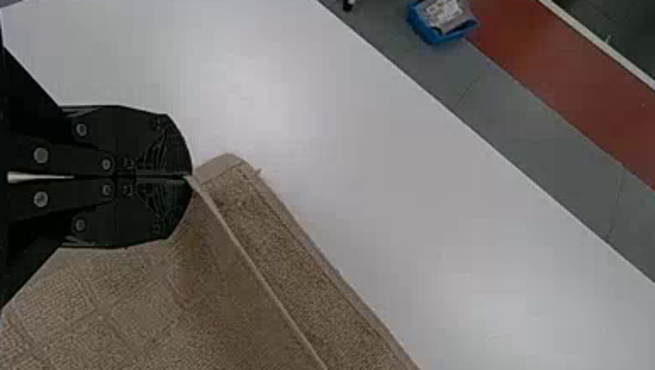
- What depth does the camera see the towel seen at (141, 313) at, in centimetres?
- 20.6 centimetres
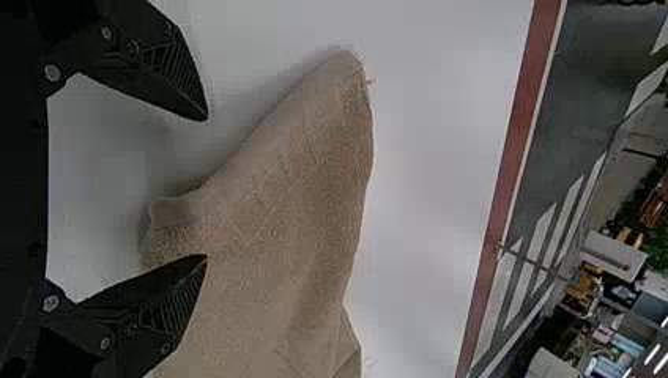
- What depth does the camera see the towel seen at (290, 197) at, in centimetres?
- 26.0 centimetres
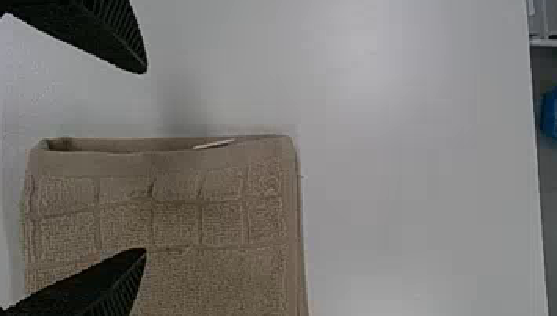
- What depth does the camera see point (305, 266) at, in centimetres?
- 25.3 centimetres
